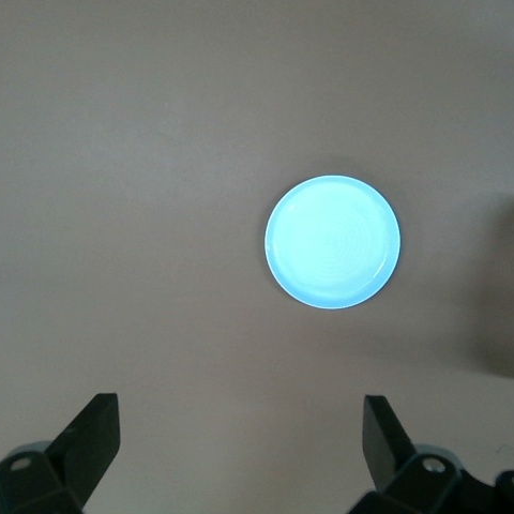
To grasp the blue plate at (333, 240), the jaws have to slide right.
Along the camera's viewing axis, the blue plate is 58.7 cm out.
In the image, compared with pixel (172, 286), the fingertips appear lower.
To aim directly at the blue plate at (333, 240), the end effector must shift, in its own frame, up.
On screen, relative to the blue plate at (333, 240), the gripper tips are lower.
